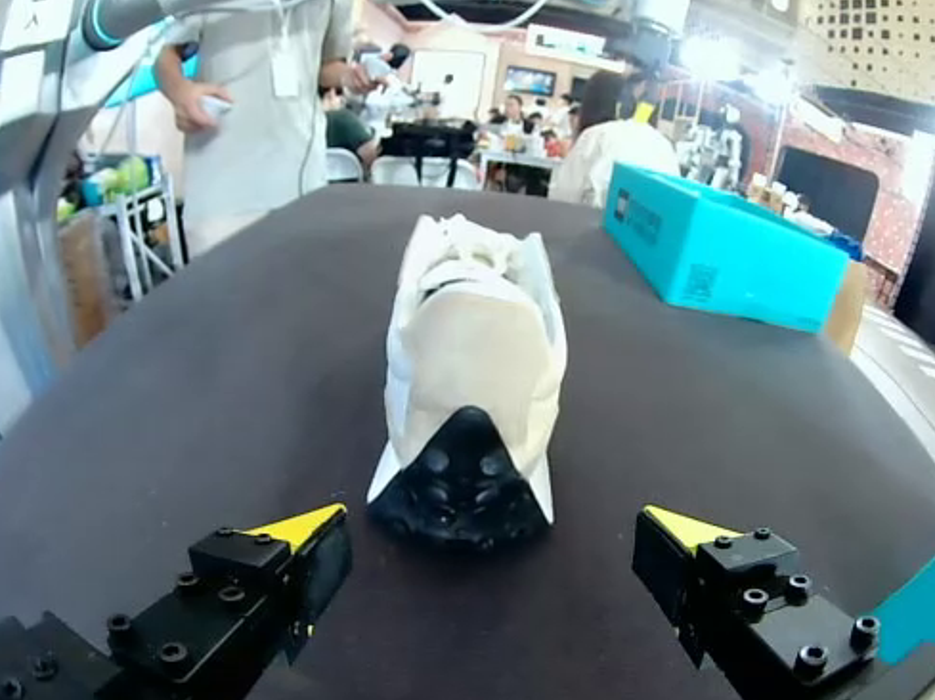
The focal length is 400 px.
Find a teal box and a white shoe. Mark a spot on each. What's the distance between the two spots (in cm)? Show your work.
Teal box: pixel (712, 251), depth ≈ 42.2 cm
White shoe: pixel (475, 335), depth ≈ 13.9 cm
Difference in the image plane ≈ 29.7 cm
Depth difference = 42.2 - 13.9 = 28.3 cm
Straight-line distance = sqrt(difference in the image plane^2 + depth difference^2) = sqrt(29.7^2 + 28.3^2) = 41.0 cm
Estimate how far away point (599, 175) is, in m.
1.117
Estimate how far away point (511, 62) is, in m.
4.717
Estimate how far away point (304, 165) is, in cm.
82.7
